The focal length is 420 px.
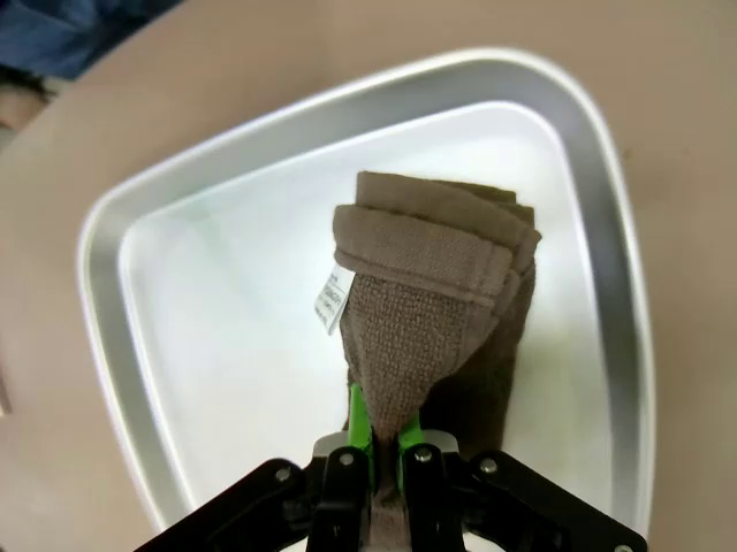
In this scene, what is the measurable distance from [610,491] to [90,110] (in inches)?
16.23

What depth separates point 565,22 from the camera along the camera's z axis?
0.158 m

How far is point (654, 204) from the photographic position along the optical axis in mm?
156

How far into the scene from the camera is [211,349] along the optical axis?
0.748 feet

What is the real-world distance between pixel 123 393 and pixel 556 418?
251 millimetres

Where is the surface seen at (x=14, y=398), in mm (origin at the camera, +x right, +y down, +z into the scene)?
(-383, 123, 325)

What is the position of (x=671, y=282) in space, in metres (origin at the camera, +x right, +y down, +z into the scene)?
(0.139, -0.001, 0.157)

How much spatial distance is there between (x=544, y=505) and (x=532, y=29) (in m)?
0.194

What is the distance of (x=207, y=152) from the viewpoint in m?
0.191

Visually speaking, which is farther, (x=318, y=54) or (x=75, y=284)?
(x=75, y=284)

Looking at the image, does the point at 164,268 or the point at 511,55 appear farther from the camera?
the point at 164,268

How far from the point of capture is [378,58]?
0.608ft

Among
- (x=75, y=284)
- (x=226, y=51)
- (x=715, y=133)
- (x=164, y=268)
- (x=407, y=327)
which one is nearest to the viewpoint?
(x=407, y=327)

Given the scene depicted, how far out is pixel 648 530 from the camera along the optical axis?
0.166 meters

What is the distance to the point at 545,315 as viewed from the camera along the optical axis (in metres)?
0.176

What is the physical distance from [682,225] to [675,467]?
0.123m

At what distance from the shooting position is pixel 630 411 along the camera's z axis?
0.532ft
